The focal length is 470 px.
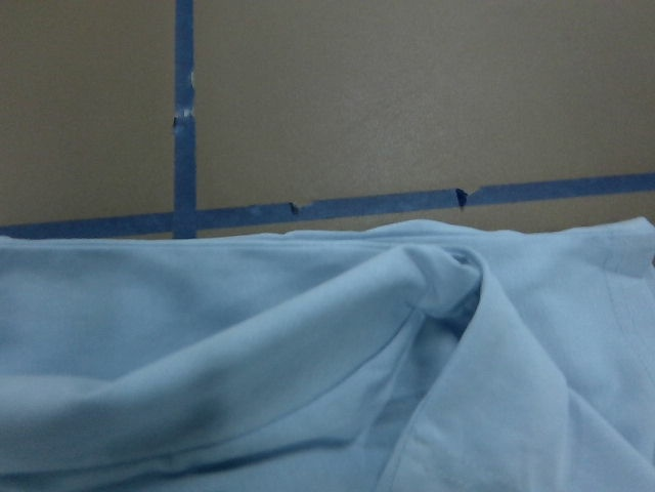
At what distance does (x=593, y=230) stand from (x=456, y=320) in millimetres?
80

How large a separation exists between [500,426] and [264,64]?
0.673 feet

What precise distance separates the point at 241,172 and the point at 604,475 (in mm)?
190

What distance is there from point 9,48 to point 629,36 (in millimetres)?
346

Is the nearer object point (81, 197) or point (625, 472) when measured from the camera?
point (625, 472)

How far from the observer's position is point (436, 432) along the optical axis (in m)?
0.170

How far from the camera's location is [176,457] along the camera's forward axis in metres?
0.167

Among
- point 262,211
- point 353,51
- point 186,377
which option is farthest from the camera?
point 353,51

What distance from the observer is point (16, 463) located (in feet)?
0.525

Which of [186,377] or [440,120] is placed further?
[440,120]

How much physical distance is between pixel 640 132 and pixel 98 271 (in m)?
0.267

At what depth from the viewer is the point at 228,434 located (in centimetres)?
16.9

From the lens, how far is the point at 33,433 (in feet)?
0.520

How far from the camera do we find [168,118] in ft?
0.765

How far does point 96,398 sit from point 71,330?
1.43 inches

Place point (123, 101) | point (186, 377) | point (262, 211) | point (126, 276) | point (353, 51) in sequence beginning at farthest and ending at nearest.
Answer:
point (353, 51), point (123, 101), point (262, 211), point (126, 276), point (186, 377)

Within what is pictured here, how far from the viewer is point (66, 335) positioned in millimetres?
182

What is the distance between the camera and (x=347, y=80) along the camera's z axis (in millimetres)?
249

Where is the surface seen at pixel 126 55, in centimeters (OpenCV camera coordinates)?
(-10.7, -10.0, 25.0)

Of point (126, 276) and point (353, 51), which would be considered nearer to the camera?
point (126, 276)

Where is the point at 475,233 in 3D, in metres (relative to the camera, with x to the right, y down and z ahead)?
(0.065, -0.005, 0.208)

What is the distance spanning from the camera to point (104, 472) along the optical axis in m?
0.164

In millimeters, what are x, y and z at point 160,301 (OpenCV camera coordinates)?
(-67, 23, 189)
